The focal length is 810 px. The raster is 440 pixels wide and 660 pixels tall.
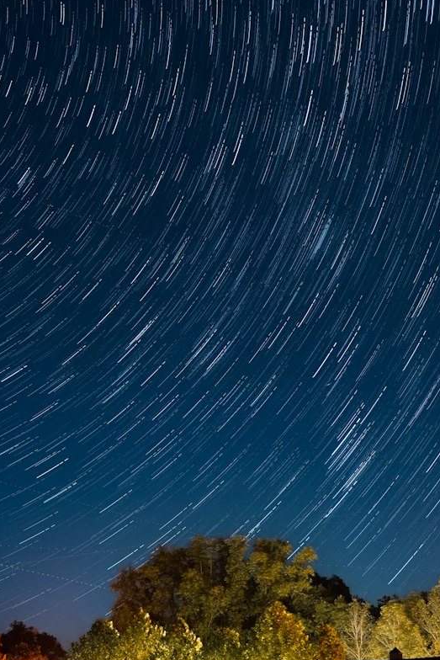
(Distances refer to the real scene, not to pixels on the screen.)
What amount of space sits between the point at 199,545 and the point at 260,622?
632 inches

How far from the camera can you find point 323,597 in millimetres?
66262

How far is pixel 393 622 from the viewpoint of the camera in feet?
179

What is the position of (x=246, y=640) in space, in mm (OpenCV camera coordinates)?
(1418, 16194, 41933)

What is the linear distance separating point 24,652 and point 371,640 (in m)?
28.4

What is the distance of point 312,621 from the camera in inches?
2162

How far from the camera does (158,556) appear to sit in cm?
5457

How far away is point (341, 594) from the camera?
7804 centimetres

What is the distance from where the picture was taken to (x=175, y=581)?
54.4 m

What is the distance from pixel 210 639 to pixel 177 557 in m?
11.3

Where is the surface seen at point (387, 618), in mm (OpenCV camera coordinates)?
(11473, 19810, 54893)

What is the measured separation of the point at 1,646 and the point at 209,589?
95.8ft

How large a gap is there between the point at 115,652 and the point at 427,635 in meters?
24.4

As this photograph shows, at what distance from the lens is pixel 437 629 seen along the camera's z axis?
53087mm

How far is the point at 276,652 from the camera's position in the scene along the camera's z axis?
3777 cm

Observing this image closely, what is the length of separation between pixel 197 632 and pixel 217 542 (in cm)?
620

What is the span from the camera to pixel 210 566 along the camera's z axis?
180 feet

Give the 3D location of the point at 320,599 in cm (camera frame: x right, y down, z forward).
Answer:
(707, 1909, 5665)
